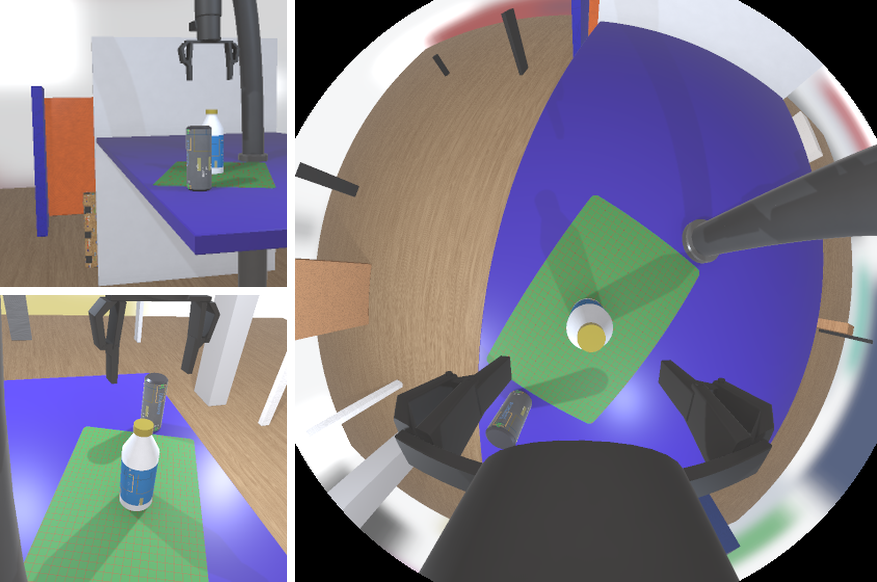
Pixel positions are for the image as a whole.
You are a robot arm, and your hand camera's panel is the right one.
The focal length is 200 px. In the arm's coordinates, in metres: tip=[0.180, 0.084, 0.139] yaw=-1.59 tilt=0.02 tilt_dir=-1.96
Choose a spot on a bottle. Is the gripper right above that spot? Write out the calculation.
Bottle: at (589, 332)
Where the gripper would land: (584, 343)
Offset right in the picture ≈ 0.006 m
Offset up in the picture ≈ 0.013 m
Picture right, in the arm's axes = (cos(yaw), sin(yaw)) = (cos(-1.59), sin(-1.59)) = (-0.019, -1.000)
Picture up, in the arm's axes = (-sin(yaw), cos(yaw)) = (1.000, -0.019)
Move = offset right × picture right + offset up × picture up = 0.006 × (-0.019, -1.000) + 0.013 × (1.000, -0.019) = (0.013, -0.006) m
Goal = tip + move = (0.180, 0.084) + (0.013, -0.006) = (0.193, 0.078) m
Length of the move = √(0.013² + (-0.006)²) = 0.014 m
Lined up (within 0.02 m)? 0.014 < 0.02, so yes
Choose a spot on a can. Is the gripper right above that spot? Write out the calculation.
Can: at (509, 420)
Where the gripper would land: (584, 343)
Offset right in the picture ≈ -0.119 m
Offset up in the picture ≈ -0.162 m
Picture right, in the arm's axes = (cos(yaw), sin(yaw)) = (cos(-1.59), sin(-1.59)) = (-0.019, -1.000)
Picture up, in the arm's axes = (-sin(yaw), cos(yaw)) = (1.000, -0.019)
Move = offset right × picture right + offset up × picture up = -0.119 × (-0.019, -1.000) + (-0.162) × (1.000, -0.019) = (-0.160, 0.122) m
Goal = tip + move = (0.180, 0.084) + (-0.160, 0.122) = (0.020, 0.206) m
Length of the move = √((-0.160)² + 0.122²) = 0.201 m
Lined up (within 0.02 m)? 0.201 ≥ 0.02, so no
